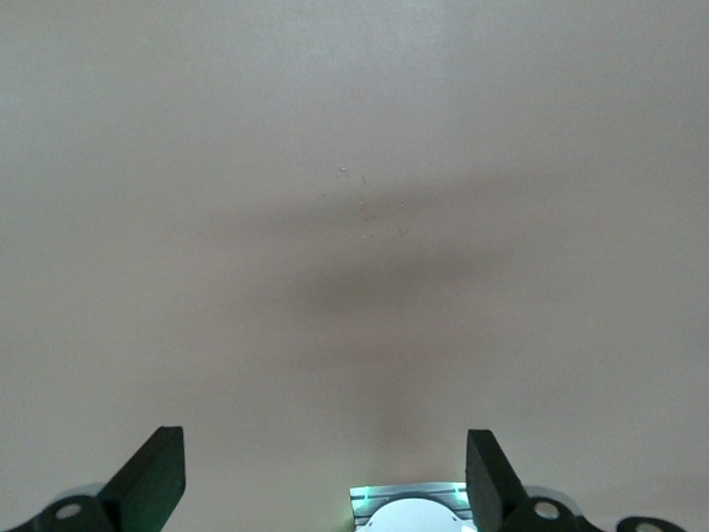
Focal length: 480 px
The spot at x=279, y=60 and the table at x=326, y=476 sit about 564 mm from each other.
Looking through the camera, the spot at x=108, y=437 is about 698 mm away.
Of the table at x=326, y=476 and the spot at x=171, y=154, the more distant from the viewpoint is the table at x=326, y=476.
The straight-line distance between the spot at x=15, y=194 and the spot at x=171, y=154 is 206 mm.
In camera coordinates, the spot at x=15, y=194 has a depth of 578 mm.
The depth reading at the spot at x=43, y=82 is 530 mm.
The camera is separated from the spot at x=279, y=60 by 509 mm.
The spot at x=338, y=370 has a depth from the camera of 638 mm.
